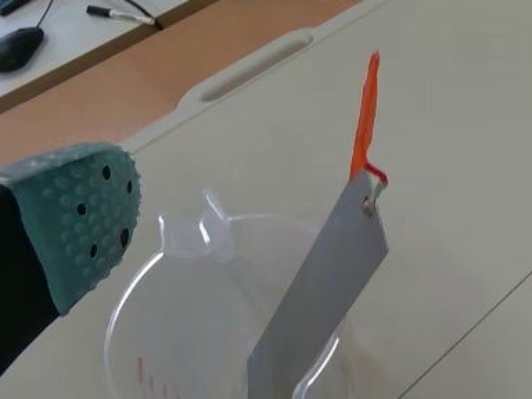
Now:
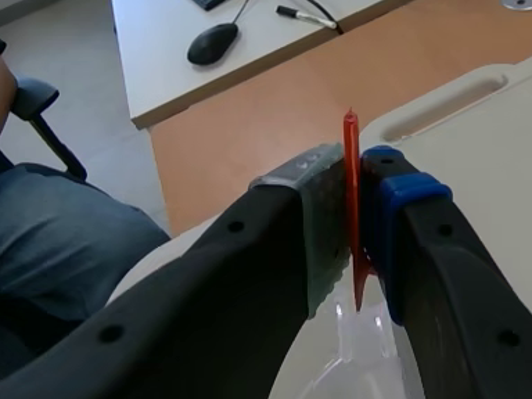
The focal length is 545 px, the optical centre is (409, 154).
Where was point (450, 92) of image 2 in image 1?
[262, 54]
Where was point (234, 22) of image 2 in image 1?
[38, 26]
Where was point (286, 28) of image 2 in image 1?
[99, 28]
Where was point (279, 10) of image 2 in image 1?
[89, 10]
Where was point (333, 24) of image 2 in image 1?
[151, 20]
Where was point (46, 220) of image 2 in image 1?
out of view
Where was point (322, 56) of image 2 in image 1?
[142, 52]
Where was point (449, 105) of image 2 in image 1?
[261, 66]
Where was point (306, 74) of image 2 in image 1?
[127, 71]
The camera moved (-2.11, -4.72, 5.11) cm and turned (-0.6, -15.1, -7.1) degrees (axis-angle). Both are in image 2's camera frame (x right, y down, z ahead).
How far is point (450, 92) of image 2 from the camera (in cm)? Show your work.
Match in image 1: (262, 54)
Lens distortion: small
Corrected for the turn = (262, 54) rotated by (0.6, 15.1, 7.1) degrees = (422, 43)
Shift in y = 43 - 92 = -49 px
Pixels from centre = 43 - 154 = -111 px
Depth = (focal length * move down - pixels from centre * move ahead) / shift = (545 * (-4.72) - (-111) * 5.11) / (-49) = (-2572.4 - (-567.21)) / (-49) = -2005.19 / (-49) = 40.9 cm
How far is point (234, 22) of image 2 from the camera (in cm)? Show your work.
Match in image 1: (38, 26)
Lens distortion: too large to triangulate
Estimated depth ~ 92.5 cm
